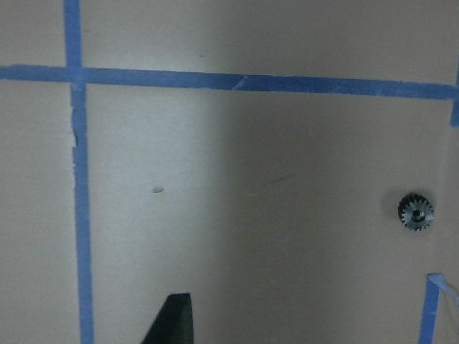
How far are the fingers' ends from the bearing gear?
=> The bearing gear is 5.8 inches away.
